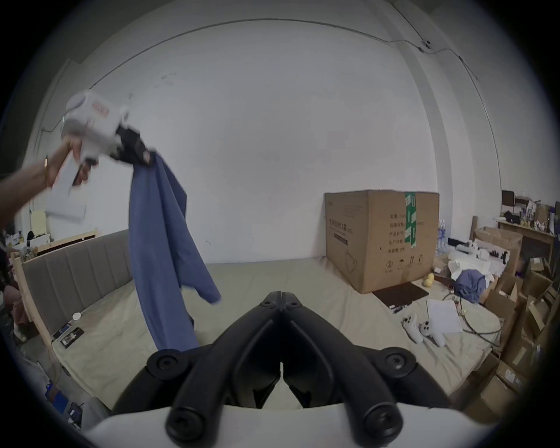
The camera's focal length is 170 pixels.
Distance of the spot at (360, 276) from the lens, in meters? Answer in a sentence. That's 0.714 m.
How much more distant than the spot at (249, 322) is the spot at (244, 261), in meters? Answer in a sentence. That's about 1.190 m.
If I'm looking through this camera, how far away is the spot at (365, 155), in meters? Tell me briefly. About 1.171 m.
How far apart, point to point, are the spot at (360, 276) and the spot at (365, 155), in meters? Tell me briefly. 0.987 m or so.
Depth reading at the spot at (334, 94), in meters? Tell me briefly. 1.079 m or so.
